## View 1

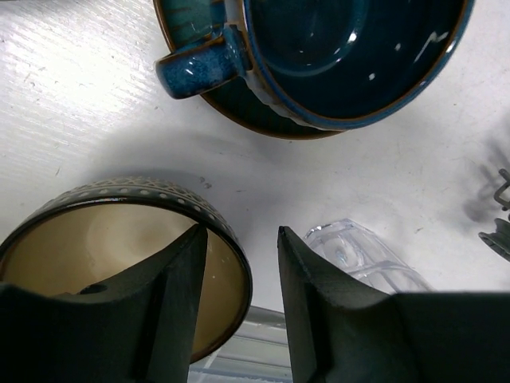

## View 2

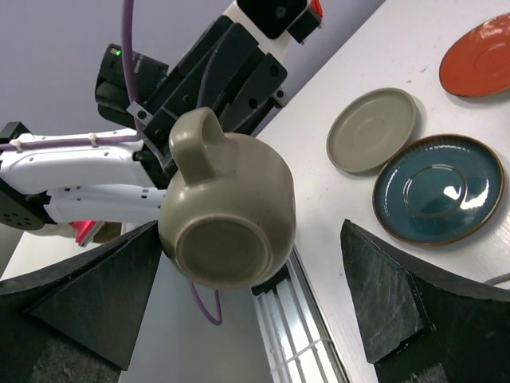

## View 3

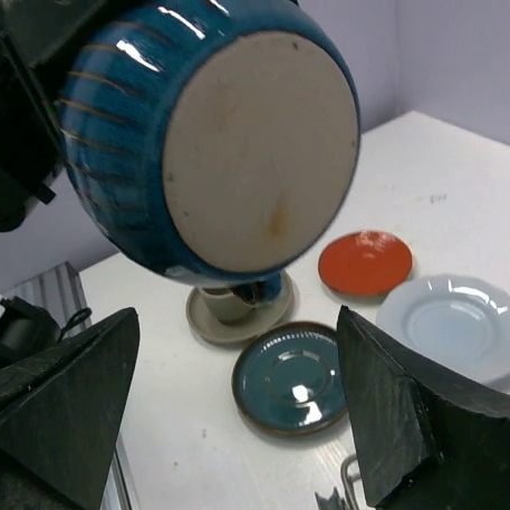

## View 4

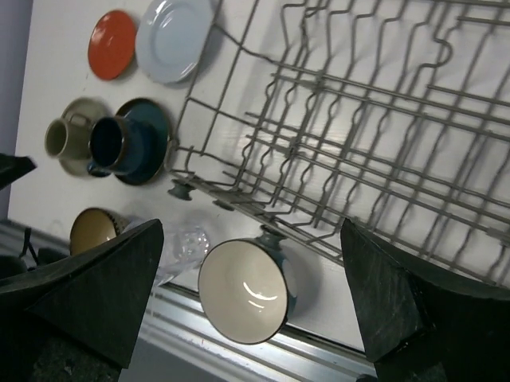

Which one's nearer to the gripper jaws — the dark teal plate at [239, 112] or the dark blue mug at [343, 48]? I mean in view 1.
dark teal plate
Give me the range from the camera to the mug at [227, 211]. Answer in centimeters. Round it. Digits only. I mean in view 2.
12
